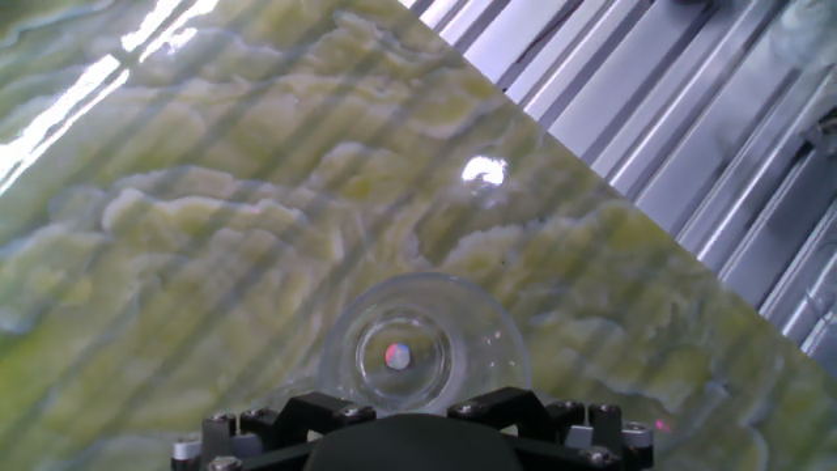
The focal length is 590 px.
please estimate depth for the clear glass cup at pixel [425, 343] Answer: 37.9cm
